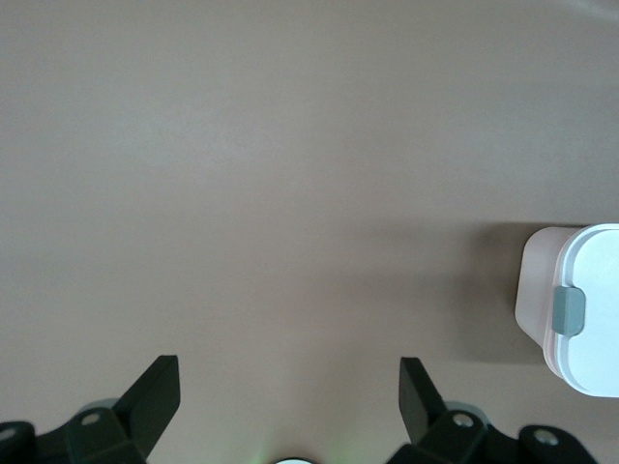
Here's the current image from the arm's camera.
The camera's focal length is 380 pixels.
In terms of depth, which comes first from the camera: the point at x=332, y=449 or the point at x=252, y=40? point at x=252, y=40
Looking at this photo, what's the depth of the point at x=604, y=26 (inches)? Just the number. 24
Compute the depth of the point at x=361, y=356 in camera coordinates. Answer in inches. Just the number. 27
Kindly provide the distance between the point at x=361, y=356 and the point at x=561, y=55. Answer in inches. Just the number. 24
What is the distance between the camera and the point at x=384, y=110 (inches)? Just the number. 24
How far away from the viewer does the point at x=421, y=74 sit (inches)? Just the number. 24
